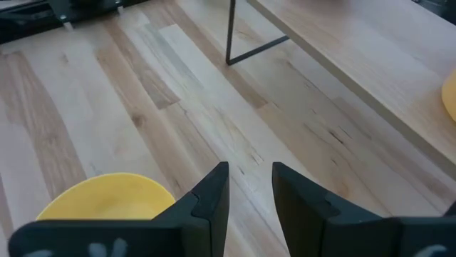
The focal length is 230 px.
| the yellow bowl at x=116, y=195 depth along approach from the jaw tips | 3.4 inches |
| tool-frame planar gripper move to the yellow bowl at x=116, y=195 | 4.6 inches left and 3.2 inches down |
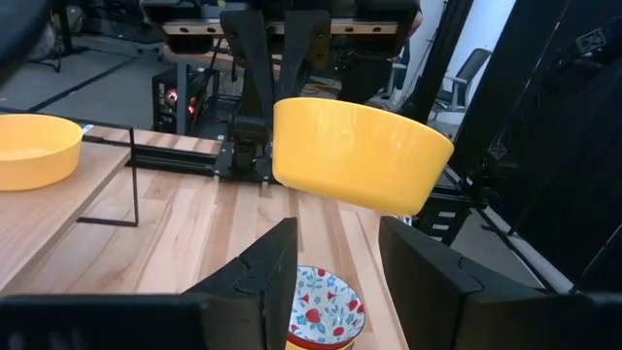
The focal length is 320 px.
| the yellow top bowl at x=360, y=156 depth along approach from the jaw tips | 1.5 inches |
| tool-frame planar gripper move to the yellow top bowl at x=360, y=156 | 0.4 inches right and 0.7 inches up |
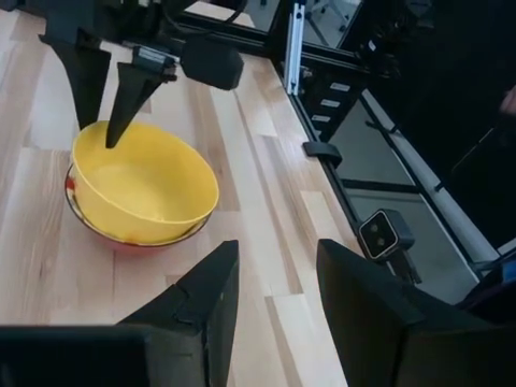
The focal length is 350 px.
| the yellow top bowl at x=145, y=181 depth along approach from the jaw tips | 8.5 inches |
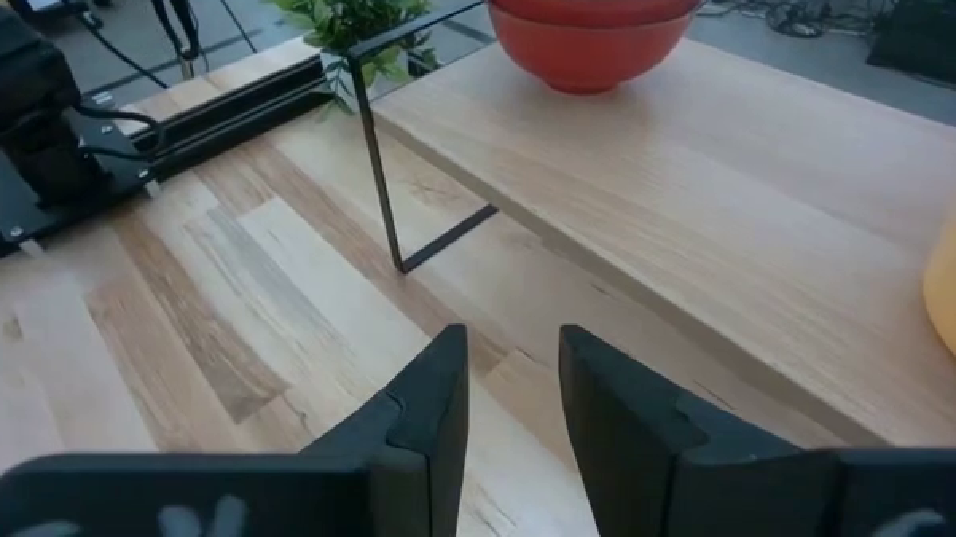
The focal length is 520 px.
| the yellow bowl at x=948, y=271 depth along approach from the jaw tips | 2.3 inches |
